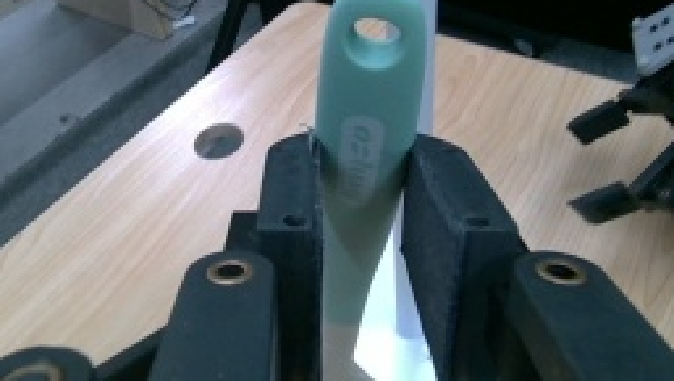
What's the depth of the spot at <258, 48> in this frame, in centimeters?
63.9 centimeters

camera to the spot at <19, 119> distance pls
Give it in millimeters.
1522 millimeters

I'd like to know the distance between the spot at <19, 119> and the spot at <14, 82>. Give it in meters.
0.190 meters

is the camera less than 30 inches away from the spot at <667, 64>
Yes

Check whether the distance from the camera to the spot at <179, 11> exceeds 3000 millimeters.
No

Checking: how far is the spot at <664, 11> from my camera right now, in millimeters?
355 millimeters

